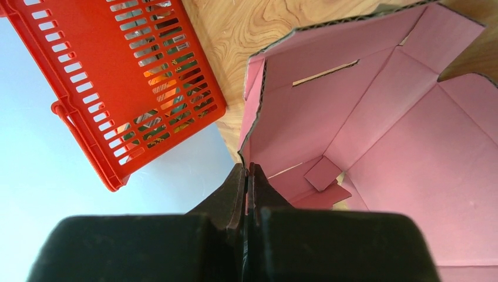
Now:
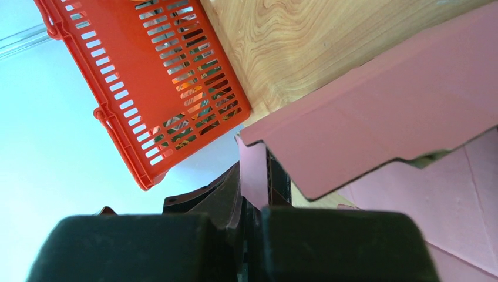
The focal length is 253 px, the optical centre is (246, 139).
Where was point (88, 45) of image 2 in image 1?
[41, 27]
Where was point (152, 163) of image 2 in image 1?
[121, 162]
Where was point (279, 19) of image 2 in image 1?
[279, 34]
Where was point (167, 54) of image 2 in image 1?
[138, 44]
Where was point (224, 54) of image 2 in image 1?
[200, 48]
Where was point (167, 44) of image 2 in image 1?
[137, 33]
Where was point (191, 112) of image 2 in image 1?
[165, 108]
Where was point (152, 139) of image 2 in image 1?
[122, 137]
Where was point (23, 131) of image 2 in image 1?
out of view
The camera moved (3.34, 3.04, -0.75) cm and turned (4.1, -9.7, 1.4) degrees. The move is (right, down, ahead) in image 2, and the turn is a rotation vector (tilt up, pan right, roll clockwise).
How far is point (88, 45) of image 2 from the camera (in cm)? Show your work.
In image 1: (41, 27)
Lens distortion: small
Corrected for the turn = (41, 27) rotated by (-4.1, 9.7, -1.4) degrees = (106, 63)
Parallax in x = 106 - 88 = 18 px
Pixels from centre = 106 - 246 = -140 px
Depth = (focal length × move right - pixels from centre × move ahead) / parallax = (253 × 3.34 - (-140) × (-0.75)) / 18 = (845.02 - 105) / 18 = 740.02 / 18 = 41.1 cm
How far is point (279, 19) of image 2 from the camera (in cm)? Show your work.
In image 1: (279, 34)
Lens distortion: small
Corrected for the turn = (279, 34) rotated by (-4.1, 9.7, -1.4) degrees = (320, 50)
Parallax in x = 320 - 279 = 41 px
Pixels from centre = 320 - 246 = 74 px
Depth = (focal length × move right - pixels from centre × move ahead) / parallax = (253 × 3.34 - 74 × (-0.75)) / 41 = (845.02 - (-55.5)) / 41 = 900.52 / 41 = 22.0 cm
